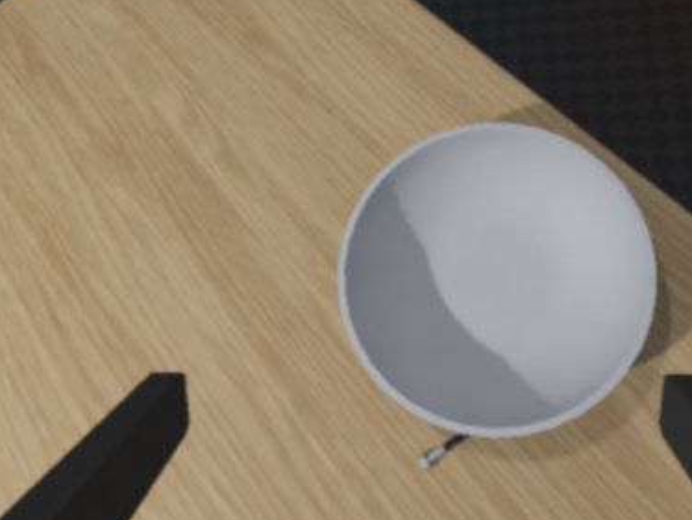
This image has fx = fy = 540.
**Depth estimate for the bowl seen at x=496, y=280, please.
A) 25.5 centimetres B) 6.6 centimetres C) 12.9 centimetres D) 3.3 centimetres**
A

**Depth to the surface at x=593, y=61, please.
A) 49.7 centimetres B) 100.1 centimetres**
B

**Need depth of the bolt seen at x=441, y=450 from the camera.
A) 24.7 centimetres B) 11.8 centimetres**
A

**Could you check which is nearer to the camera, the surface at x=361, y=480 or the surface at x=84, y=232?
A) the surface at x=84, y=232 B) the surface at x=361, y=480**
B

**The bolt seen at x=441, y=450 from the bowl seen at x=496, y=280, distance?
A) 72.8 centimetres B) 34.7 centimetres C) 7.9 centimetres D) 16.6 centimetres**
C

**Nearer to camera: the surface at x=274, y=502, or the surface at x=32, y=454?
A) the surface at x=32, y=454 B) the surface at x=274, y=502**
B

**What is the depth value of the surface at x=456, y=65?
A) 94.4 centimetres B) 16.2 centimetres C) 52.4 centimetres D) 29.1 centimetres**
D

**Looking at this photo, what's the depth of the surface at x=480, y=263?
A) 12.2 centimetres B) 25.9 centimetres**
B

